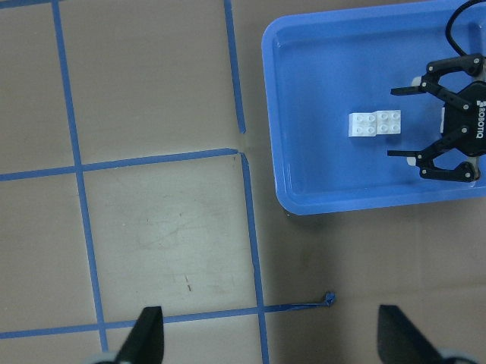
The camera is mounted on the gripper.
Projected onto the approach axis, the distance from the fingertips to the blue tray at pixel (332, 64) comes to 36 cm.
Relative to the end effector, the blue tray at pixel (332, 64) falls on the right.
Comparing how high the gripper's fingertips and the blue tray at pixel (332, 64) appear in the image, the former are lower.
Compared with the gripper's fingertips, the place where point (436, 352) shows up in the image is lower.
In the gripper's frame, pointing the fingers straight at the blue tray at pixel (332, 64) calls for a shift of 11 cm right and 19 cm up.
